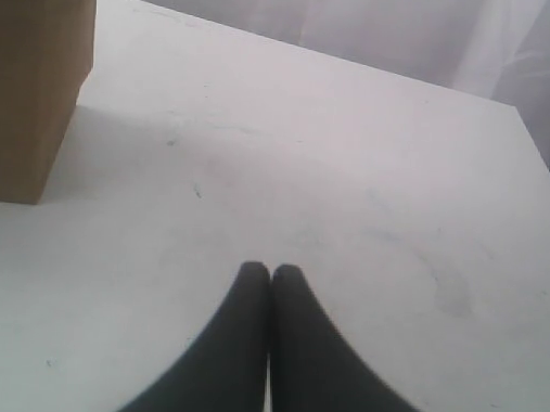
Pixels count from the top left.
- I'm trying to tell which is farther from the camera, the surface at (5, 11) or the surface at (0, 229).
- The surface at (0, 229).
- I'm trying to tell which is farther from the camera, the surface at (11, 298) or the surface at (229, 53).
- The surface at (229, 53).
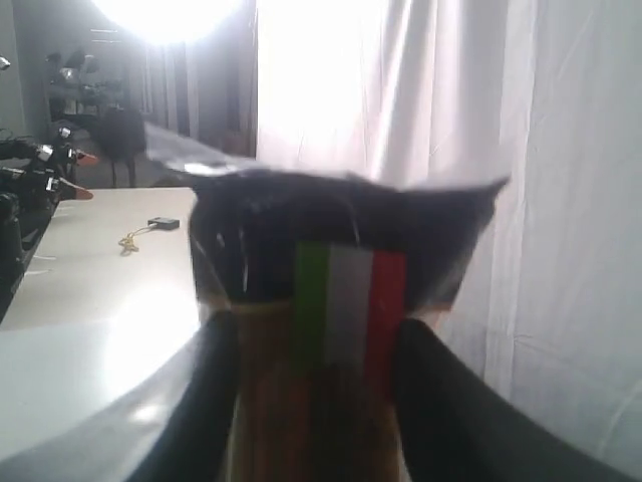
- I'm trying to tell which is farther from the camera, the surface at (26, 38) or the surface at (285, 97).
- The surface at (26, 38).
- I'm trying to tell which is farther from the camera, the surface at (590, 60) or the surface at (97, 41).
- The surface at (97, 41).
